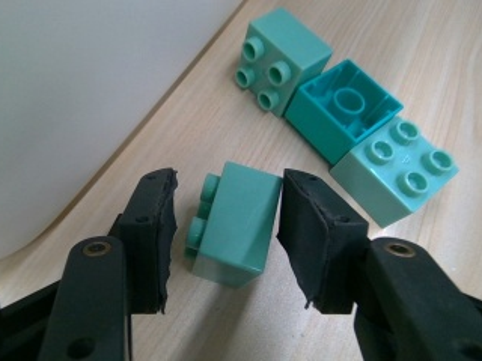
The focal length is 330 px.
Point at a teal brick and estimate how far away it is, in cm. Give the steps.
Position in the image: (393, 170)
Opposite edges: (359, 204), (427, 140)
Apparent span = √((427 - 359)² + (204 - 140)²) = 93 px
Actual span ≈ 3.6 cm
Distance = focal length · actual span / apparent span = 330 · 3.6 / 93 = 12.8 cm
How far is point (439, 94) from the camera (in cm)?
17.0
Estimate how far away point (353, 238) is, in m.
0.069
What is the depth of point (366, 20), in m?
0.191
